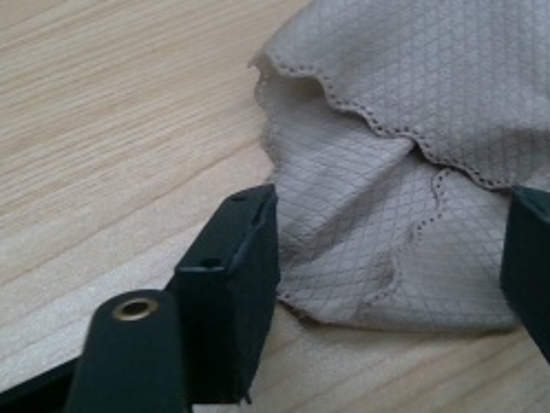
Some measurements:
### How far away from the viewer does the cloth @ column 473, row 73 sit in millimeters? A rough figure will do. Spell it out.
ninety-seven millimetres

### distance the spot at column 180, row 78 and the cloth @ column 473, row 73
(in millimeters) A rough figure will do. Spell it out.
eighty-six millimetres

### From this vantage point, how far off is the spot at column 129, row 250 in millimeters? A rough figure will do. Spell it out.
one hundred nineteen millimetres

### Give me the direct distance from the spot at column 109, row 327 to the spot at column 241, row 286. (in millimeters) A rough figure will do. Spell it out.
eighteen millimetres

